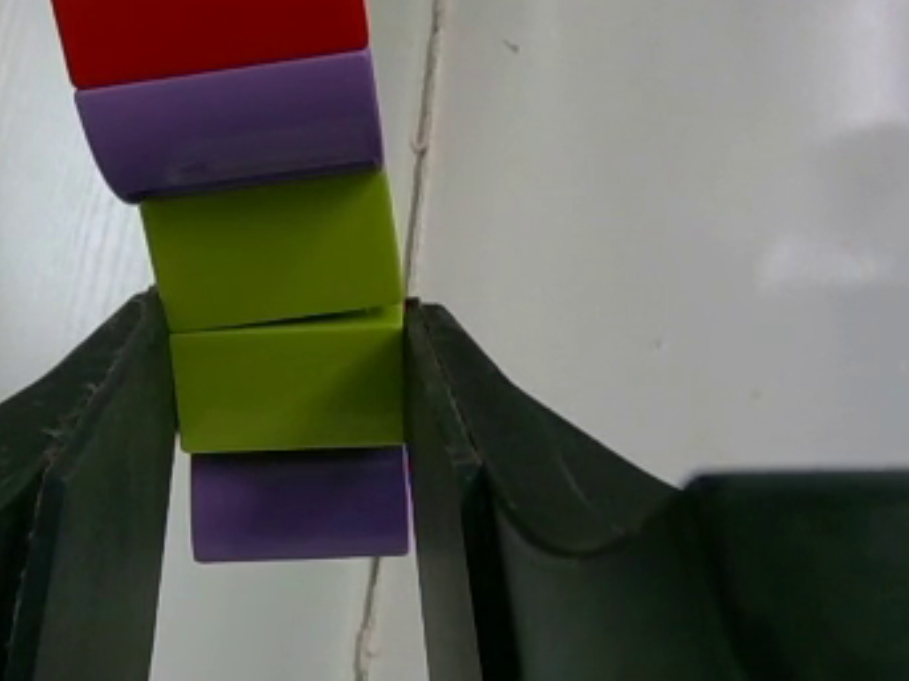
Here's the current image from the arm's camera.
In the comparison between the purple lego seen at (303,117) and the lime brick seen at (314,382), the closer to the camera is the purple lego.
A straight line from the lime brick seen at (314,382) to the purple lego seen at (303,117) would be 1.7 in long.
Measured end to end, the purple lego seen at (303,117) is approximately 1.2 in.
